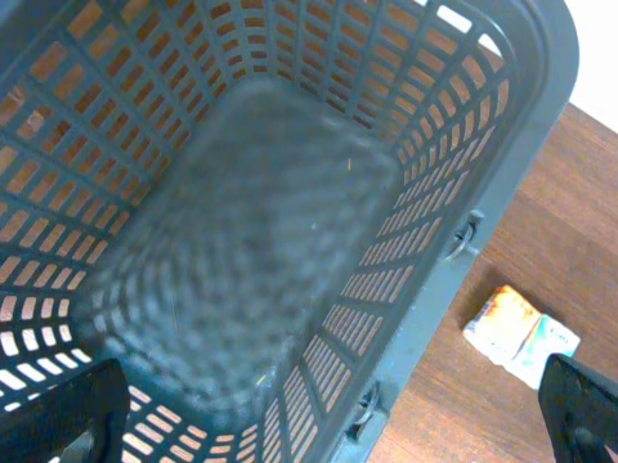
In this image, the depth of the point at (x=70, y=34) is roughly 27.3 cm.
From the viewpoint of this photo, the point at (x=458, y=252) is 21.0 cm away.
The camera's distance to the point at (x=5, y=64) comes out to 24.8 cm.
The z-distance from the camera to the point at (x=245, y=84) is 50.2 cm.
Measured from the camera, the farther of the point at (x=129, y=274) and the point at (x=507, y=109) is the point at (x=129, y=274).
The depth of the point at (x=128, y=140) is 40.5 cm.
From the point at (x=128, y=140) to the point at (x=507, y=109) it is 33.2 cm.
